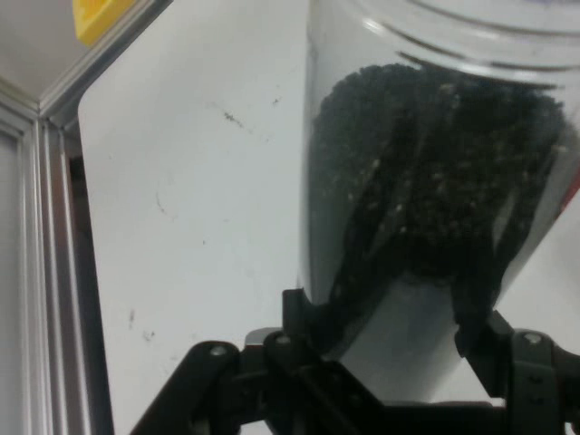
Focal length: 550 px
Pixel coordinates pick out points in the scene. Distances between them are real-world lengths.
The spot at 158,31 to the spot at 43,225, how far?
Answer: Around 31.4 cm.
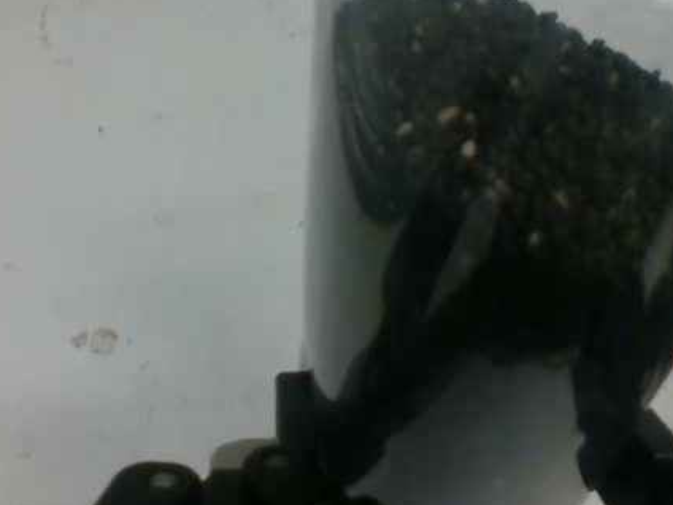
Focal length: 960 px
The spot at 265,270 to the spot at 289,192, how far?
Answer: Around 4.4 cm.
